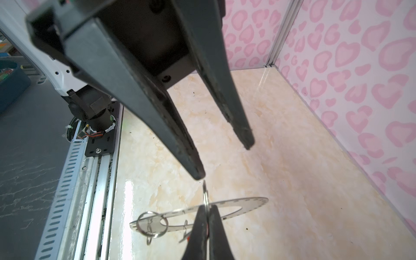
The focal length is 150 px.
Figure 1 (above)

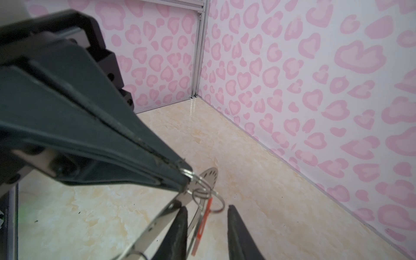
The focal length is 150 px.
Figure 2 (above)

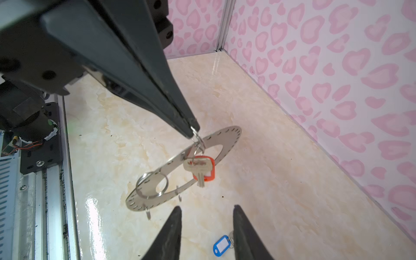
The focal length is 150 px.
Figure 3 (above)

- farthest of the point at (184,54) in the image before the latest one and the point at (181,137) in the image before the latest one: the point at (184,54) in the image before the latest one
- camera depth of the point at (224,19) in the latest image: 73.5 centimeters
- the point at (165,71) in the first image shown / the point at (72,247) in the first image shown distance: 40.8 centimeters
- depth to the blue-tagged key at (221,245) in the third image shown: 30.8 centimeters
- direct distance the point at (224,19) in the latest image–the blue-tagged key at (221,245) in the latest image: 86.7 centimeters
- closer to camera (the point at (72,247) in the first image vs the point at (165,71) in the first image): the point at (165,71) in the first image
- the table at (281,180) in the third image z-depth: 42.5 centimeters
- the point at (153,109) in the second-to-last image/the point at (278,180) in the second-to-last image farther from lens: the point at (153,109) in the second-to-last image
